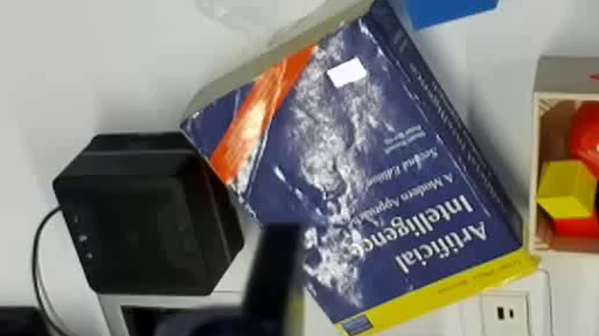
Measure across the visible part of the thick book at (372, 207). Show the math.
True size: about 24.3 cm
Edges: (275, 49), (434, 308)
Size in pixels = sqrt((434 - 275)^2 + (308 - 49)^2) = 304 px
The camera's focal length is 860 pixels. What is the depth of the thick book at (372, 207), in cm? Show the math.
Distance from the camera = focal length * true size / size in pixels = 860 * 24.3 / 304 = 68.7 cm
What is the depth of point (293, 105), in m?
0.620
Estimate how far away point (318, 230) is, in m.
0.667
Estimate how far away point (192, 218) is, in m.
0.648
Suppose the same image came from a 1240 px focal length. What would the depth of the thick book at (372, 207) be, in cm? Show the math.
Distance from the camera = focal length * true size / size in pixels = 1240 * 24.3 / 304 = 99.1 cm
